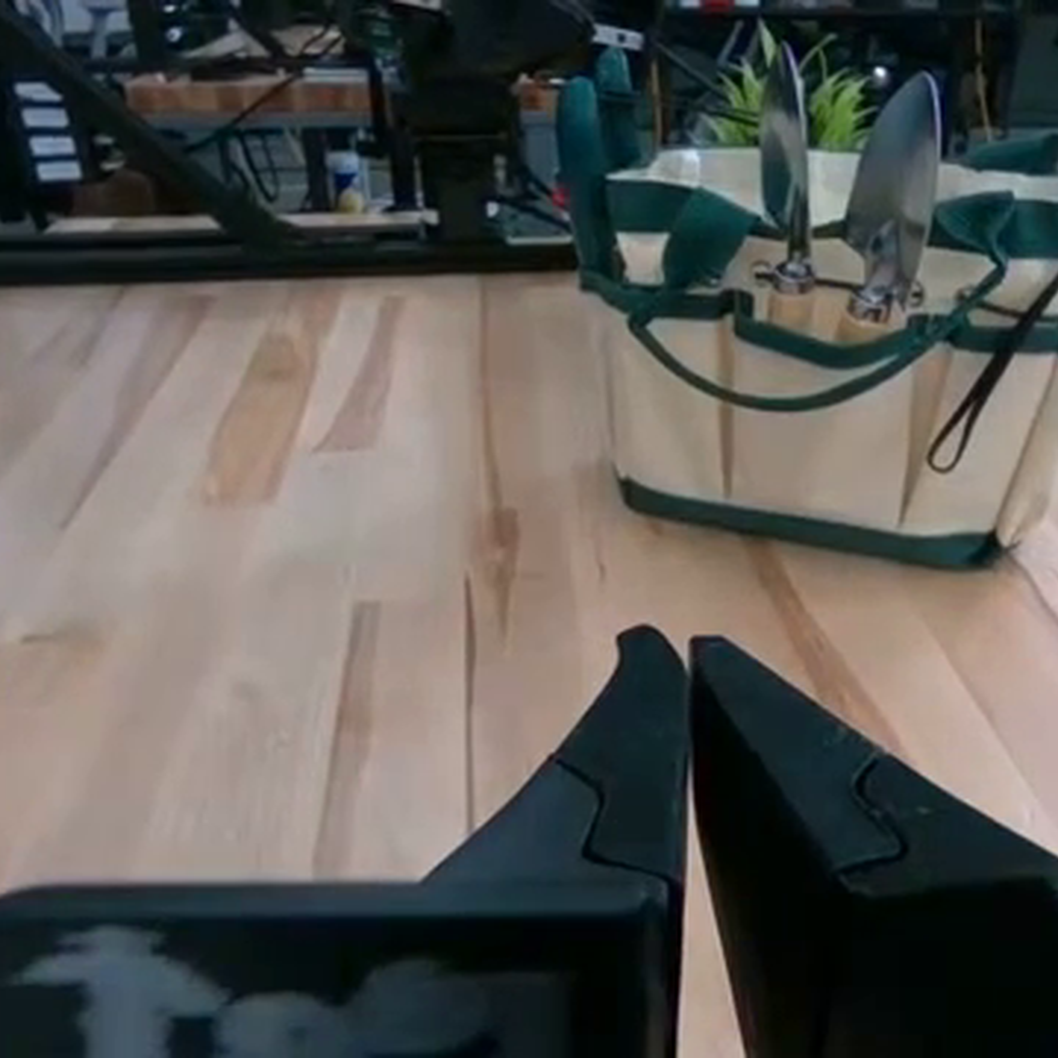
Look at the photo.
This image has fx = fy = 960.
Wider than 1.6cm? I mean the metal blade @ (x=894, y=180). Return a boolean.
True
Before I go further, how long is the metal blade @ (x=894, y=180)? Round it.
Around 8cm.
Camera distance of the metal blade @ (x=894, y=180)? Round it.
Around 32cm.
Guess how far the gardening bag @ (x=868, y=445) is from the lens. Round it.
Around 38cm.
